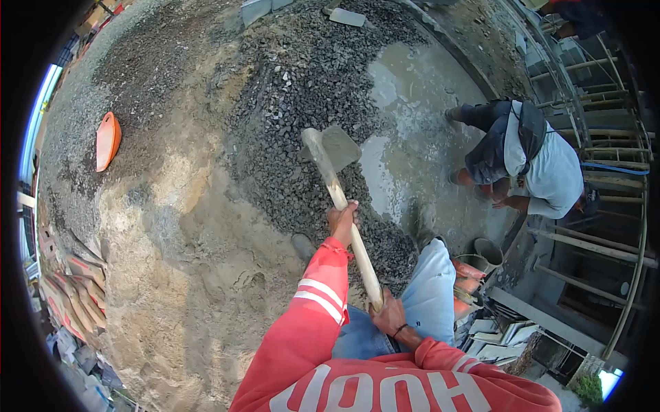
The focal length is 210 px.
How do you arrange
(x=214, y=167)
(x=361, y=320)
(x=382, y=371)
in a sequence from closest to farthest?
1. (x=382, y=371)
2. (x=361, y=320)
3. (x=214, y=167)

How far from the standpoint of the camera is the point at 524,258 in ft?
6.613

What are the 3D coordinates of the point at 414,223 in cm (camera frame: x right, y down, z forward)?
(45.3, 9.2, 125.5)

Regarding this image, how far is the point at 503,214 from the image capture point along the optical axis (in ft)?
5.034

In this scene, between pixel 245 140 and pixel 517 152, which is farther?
pixel 245 140

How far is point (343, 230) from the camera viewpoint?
523 mm

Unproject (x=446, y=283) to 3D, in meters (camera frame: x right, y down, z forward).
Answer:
(0.324, 0.232, 0.568)

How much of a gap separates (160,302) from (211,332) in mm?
467

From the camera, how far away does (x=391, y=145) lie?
1.187 m

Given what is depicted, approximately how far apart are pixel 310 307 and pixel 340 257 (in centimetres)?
13.8

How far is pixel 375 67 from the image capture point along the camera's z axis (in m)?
1.120

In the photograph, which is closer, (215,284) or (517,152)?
(517,152)

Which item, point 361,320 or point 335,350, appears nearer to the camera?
point 335,350

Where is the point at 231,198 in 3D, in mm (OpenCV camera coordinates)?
(-676, -58, 1177)

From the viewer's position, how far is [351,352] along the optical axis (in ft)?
1.586

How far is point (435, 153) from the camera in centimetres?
125.8

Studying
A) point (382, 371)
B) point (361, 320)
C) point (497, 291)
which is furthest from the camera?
point (497, 291)

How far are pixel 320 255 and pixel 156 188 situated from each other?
1376 millimetres

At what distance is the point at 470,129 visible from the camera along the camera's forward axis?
1.323 m

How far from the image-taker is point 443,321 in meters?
0.475

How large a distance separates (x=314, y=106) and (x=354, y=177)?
0.416m

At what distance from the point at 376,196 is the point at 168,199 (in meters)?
1.337

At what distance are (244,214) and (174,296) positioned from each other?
810 millimetres
